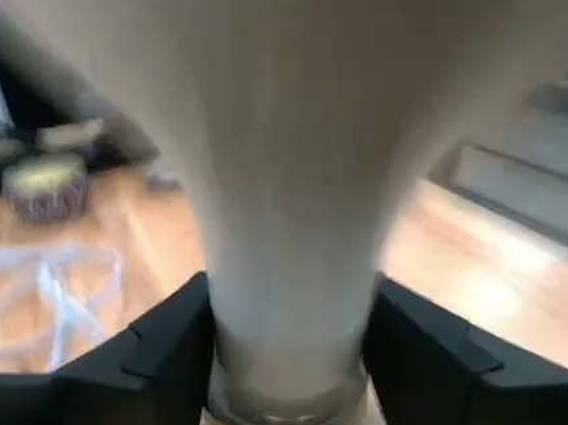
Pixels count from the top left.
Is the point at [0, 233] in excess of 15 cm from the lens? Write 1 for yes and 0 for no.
1
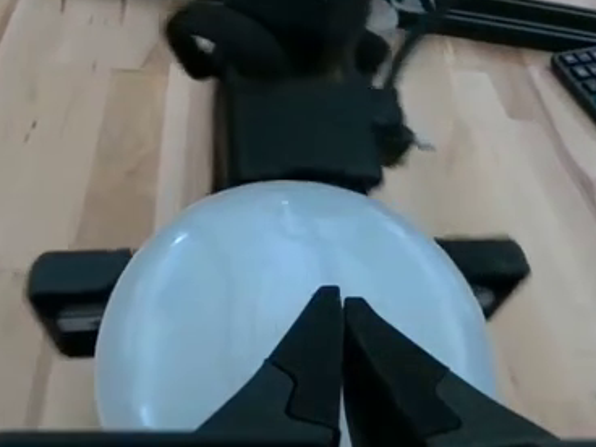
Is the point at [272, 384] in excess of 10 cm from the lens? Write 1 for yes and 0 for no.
0
